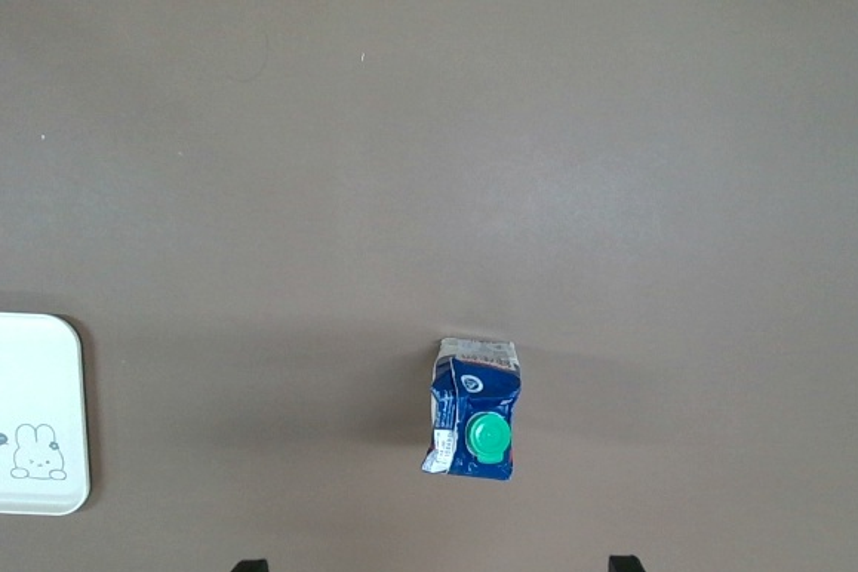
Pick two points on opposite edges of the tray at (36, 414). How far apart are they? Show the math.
Actual span ≈ 22.2 cm
Edge pixels: (45, 314), (45, 514)
Span in pixels = 514 - 314 = 200 px
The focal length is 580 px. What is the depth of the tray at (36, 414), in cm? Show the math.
Depth = focal length · actual span / span in pixels = 580 · 22.2 / 200 = 64.4 cm
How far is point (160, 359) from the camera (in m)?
0.60
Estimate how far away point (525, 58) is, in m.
0.55
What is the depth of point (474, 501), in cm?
63.2
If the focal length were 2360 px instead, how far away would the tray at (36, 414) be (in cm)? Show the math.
Depth = focal length · actual span / span in pixels = 2360 · 22.2 / 200 = 262.0 cm
